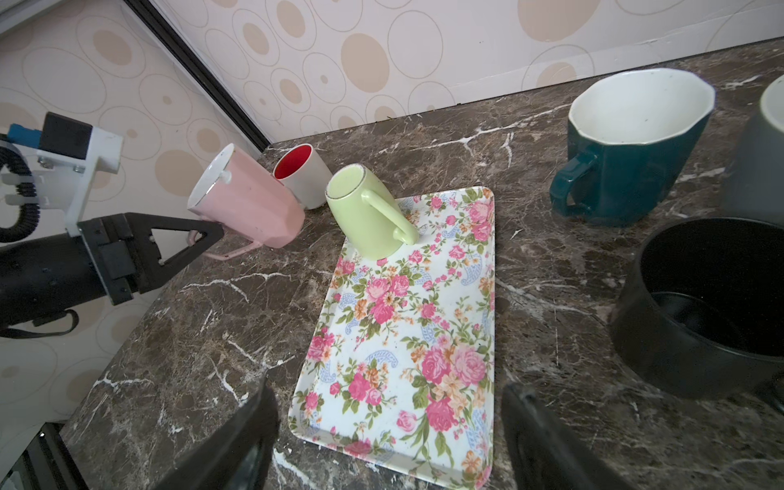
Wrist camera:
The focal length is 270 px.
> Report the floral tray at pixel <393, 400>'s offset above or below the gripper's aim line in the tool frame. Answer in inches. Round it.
Down: 7in
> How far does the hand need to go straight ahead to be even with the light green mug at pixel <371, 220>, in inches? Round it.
10in
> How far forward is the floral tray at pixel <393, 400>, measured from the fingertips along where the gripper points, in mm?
117mm
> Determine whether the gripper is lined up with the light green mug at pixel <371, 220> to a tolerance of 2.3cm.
No
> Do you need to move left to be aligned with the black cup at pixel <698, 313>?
No
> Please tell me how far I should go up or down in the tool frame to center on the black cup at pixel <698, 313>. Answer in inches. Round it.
Down: 2in
